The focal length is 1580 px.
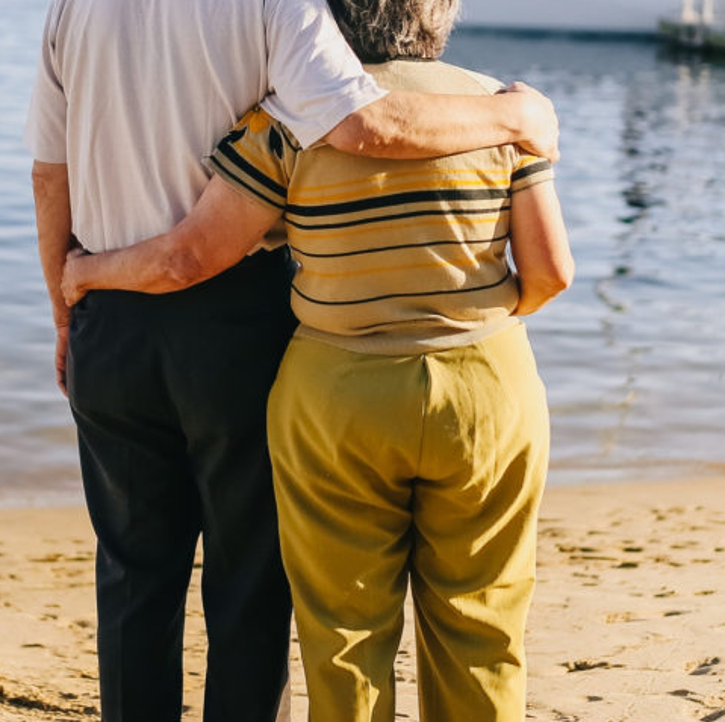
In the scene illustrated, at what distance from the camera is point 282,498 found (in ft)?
9.48

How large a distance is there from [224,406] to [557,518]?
3.70 m

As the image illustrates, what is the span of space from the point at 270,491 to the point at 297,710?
1.36m

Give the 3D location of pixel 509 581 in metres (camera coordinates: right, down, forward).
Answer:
(0.27, 0.40, 2.95)

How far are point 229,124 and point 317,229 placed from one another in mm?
281

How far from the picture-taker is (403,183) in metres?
2.75

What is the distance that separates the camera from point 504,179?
282 cm

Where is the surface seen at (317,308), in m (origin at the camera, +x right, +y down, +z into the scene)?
(-0.08, -0.09, 2.82)

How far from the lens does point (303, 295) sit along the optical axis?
285 centimetres

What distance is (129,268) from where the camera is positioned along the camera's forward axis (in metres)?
2.87

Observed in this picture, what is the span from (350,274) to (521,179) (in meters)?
0.36

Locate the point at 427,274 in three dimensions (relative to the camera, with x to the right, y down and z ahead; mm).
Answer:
(114, -152, 2782)

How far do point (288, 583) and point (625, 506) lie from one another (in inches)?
148

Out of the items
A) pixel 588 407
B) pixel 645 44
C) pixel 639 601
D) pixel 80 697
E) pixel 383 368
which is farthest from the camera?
pixel 645 44

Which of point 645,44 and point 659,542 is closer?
point 659,542

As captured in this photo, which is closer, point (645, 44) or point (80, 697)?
point (80, 697)

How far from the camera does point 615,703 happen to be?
4.12 meters

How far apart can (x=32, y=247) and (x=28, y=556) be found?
6.20 m

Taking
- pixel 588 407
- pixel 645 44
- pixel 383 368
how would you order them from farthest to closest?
pixel 645 44 → pixel 588 407 → pixel 383 368

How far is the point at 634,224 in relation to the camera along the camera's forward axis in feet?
45.1

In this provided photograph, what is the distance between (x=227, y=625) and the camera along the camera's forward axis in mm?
3082

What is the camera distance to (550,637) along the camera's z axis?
185 inches

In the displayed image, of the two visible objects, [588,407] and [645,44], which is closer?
[588,407]
